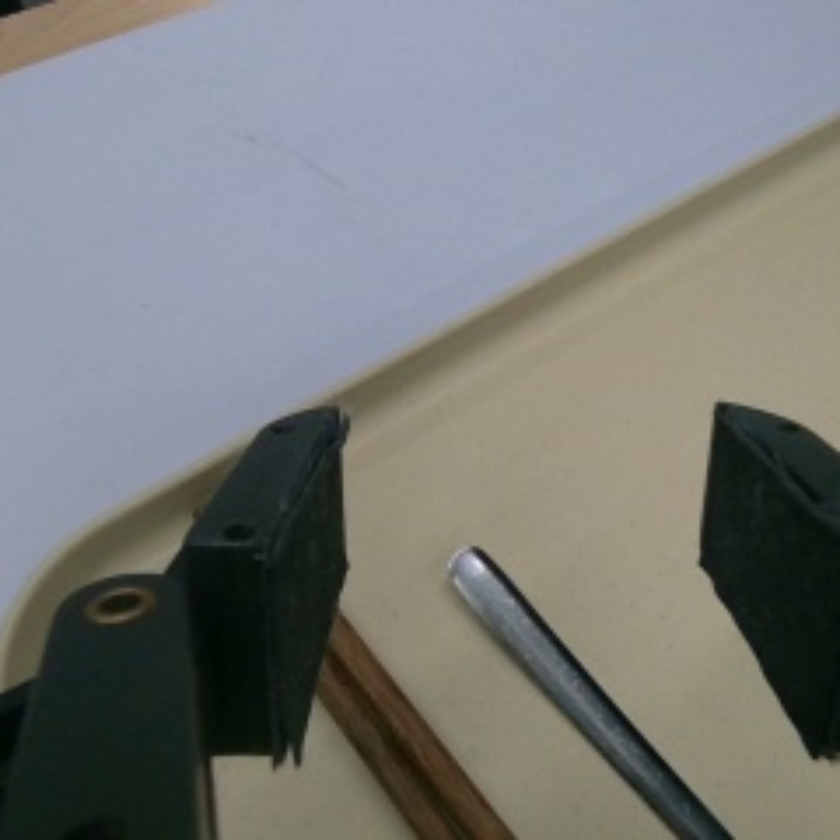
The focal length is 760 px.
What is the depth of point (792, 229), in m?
0.232
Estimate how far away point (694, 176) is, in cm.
25.2
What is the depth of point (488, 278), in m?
0.225
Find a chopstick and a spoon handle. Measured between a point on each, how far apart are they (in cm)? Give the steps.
Chopstick: at (397, 736), depth: about 14.3 cm
Spoon handle: at (530, 638), depth: about 15.7 cm
Difference across the image: about 3.0 cm
Depth difference = 15.7 - 14.3 = 1.4 cm
Straight-line distance = sqrt(difference across the image^2 + depth difference^2) = sqrt(3.0^2 + 1.4^2) = 3.3 cm
